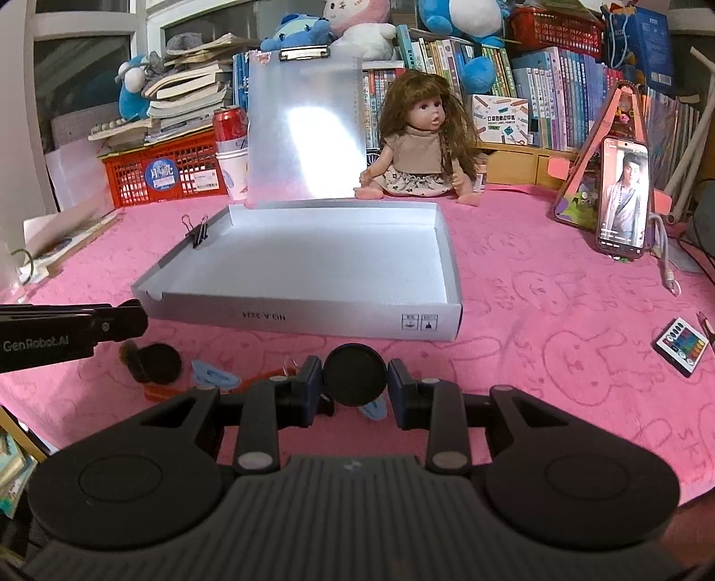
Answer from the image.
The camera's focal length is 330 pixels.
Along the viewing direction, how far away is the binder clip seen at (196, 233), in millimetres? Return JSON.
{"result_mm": 382}
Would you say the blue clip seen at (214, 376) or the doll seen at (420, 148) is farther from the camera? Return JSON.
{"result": "doll"}
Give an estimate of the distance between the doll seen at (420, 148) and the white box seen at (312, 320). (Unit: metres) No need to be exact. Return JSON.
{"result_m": 0.41}
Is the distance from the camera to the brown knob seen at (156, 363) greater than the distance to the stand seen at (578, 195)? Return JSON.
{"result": false}
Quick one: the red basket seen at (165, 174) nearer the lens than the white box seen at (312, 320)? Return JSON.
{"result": false}
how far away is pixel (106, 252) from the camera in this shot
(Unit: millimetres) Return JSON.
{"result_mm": 444}
